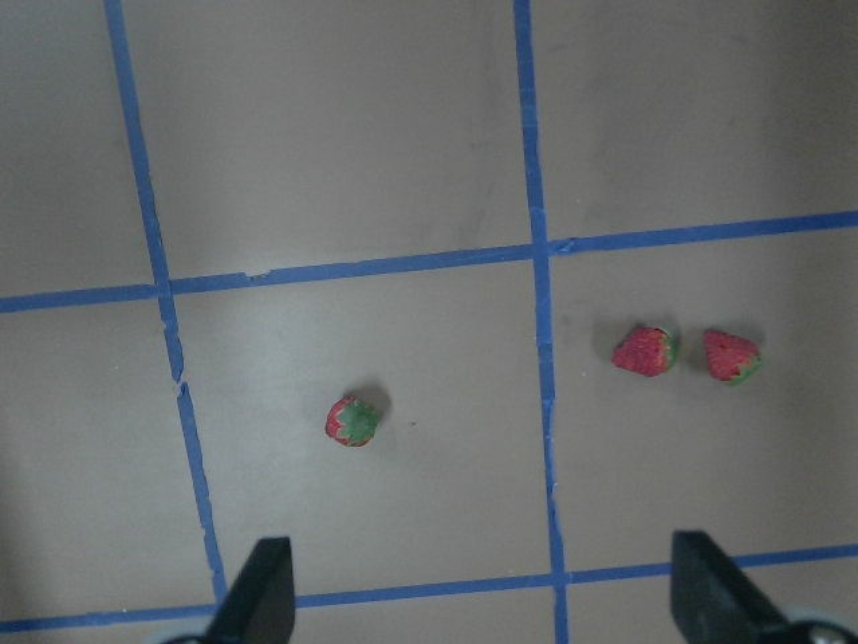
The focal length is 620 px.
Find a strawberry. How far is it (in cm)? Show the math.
Position in the image: (648, 349)
Edge pixels: (639, 373), (653, 327)
Size in the image = sqrt((653 - 639)^2 + (373 - 327)^2) = 48 px
True size ≈ 3.0 cm
Distance = focal length * true size / size in the image = 620 * 3.0 / 48 = 38.8 cm
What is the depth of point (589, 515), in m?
0.438
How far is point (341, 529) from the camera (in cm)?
43.9
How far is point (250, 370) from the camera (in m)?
0.414
